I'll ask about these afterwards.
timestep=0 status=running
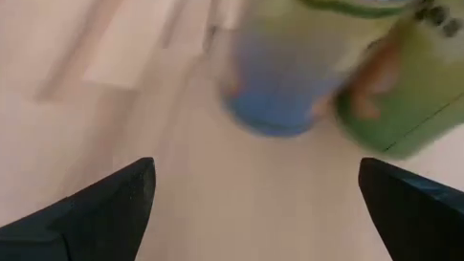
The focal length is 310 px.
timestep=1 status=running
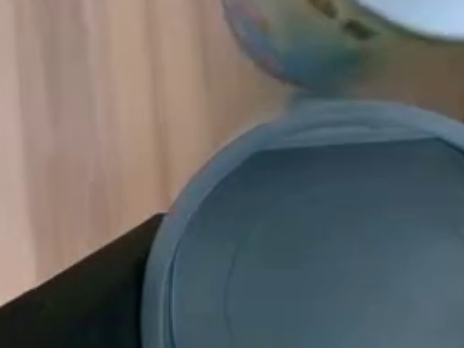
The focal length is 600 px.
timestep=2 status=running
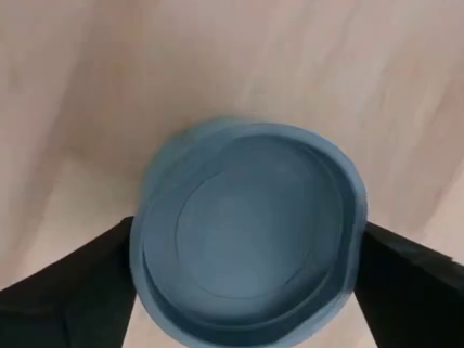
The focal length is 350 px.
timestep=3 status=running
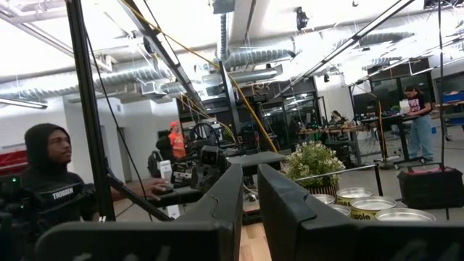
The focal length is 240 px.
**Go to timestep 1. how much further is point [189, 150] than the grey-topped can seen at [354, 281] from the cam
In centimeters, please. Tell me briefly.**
Roughly 14.7 cm.

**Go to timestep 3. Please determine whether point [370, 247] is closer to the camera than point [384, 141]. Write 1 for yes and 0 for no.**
1

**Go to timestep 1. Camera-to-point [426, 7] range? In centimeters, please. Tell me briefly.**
About 10.0 cm.

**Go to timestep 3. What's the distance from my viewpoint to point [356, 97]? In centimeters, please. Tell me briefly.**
Looks like 447.9 cm.

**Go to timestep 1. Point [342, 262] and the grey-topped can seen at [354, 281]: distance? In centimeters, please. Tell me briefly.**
Roughly 0.3 cm.

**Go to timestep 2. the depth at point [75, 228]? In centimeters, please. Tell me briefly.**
11.2 cm or so.

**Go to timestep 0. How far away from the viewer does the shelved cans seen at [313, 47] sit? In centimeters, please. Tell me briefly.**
12.0 cm from the camera.

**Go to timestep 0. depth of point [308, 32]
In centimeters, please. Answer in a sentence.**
Point [308, 32] sits about 11.5 cm away.

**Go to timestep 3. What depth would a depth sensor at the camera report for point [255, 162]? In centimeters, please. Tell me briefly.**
Looks like 117.7 cm.

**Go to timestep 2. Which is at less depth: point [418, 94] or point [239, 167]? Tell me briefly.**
Looks like point [239, 167].

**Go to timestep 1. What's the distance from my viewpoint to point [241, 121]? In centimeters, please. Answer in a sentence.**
I'd say 23.9 cm.

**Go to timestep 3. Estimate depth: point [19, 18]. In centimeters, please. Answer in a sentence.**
It's roughly 268.7 cm from the lens.

